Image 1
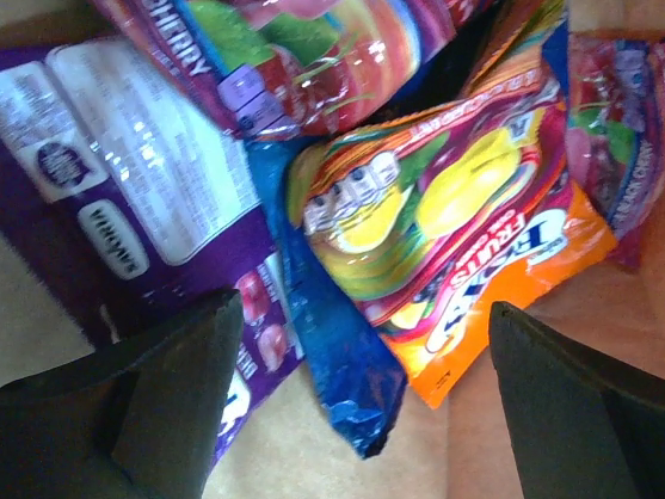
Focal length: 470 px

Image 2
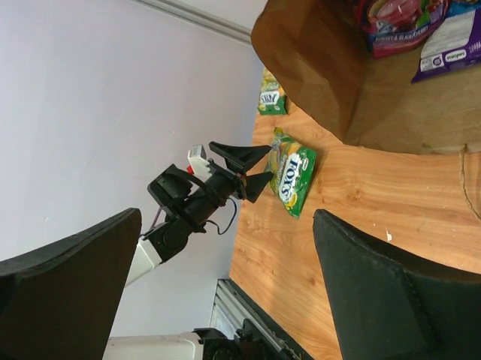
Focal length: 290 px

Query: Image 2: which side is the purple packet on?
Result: Right.
